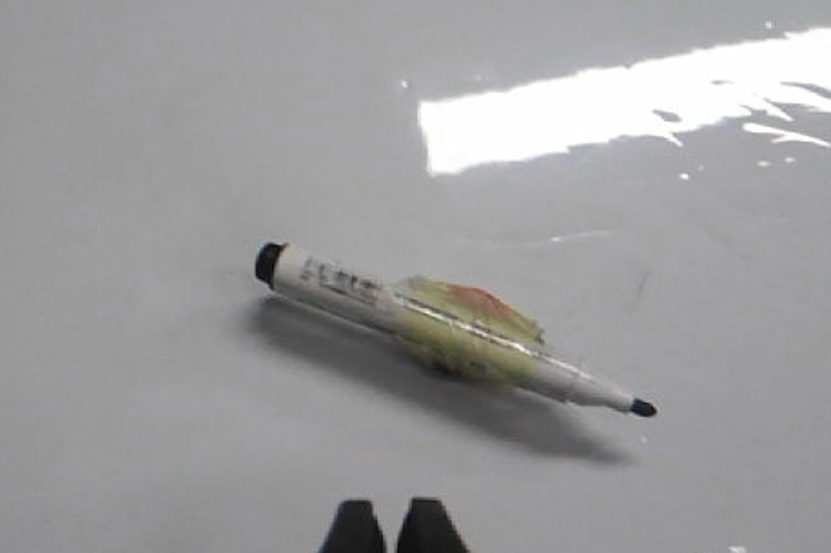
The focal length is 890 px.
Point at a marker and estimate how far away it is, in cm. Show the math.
Location: (454, 327)
Edge pixels: (257, 261), (598, 375)
Size in pixels = √((598 − 257)² + (375 − 261)²) = 360 px
Physical size ≈ 11.2 cm
Distance = focal length × physical size ÷ size in pixels = 890 × 11.2 ÷ 360 = 27.7 cm
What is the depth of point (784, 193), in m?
0.31
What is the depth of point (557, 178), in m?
0.32
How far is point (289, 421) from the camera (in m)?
0.29
